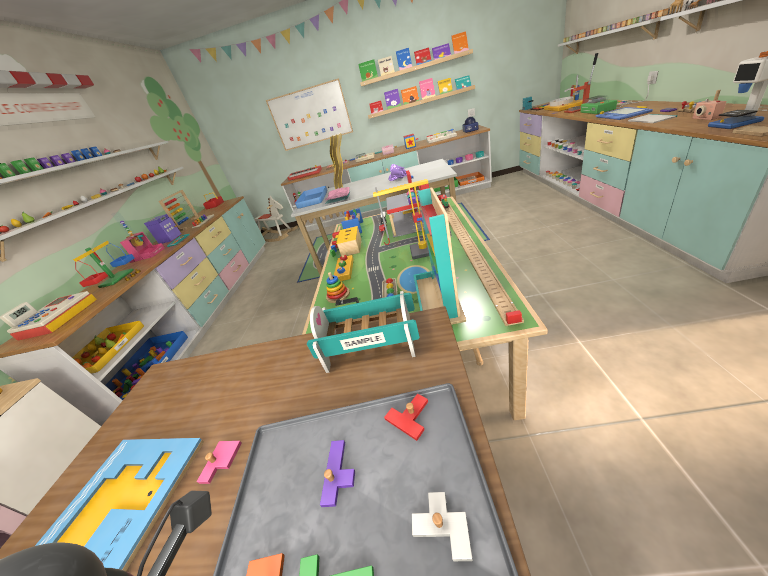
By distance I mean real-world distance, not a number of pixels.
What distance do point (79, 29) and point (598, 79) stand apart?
14.994 ft

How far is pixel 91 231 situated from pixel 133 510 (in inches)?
97.73

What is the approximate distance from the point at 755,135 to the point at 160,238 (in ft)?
12.684

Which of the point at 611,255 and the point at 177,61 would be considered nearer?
the point at 611,255

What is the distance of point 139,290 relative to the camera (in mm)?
2249

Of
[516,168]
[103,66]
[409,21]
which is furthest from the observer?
[516,168]

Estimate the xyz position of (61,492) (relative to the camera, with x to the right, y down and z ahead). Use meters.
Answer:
(-0.733, 0.465, 0.671)

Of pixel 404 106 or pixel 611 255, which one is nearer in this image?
pixel 611 255

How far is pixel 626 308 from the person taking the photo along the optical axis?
170.0 centimetres

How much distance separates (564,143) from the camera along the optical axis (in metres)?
3.092

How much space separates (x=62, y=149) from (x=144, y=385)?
2.350 m

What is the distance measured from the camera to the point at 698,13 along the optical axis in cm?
194.1

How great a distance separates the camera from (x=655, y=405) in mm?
1246

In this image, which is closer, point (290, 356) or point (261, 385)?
point (261, 385)

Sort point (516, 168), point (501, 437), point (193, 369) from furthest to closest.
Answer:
point (516, 168) > point (501, 437) > point (193, 369)

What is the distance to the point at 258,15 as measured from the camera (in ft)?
10.277

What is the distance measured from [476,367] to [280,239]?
330.5cm

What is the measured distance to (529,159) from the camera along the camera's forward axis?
3.623 m

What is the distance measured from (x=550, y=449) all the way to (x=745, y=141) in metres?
1.698

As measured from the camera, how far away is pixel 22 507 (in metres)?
1.288

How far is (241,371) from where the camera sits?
862mm

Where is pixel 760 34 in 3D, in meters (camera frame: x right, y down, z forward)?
(2.114, -1.424, 1.659)

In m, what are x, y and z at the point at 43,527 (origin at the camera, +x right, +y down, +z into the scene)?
(-0.705, 0.496, 0.612)
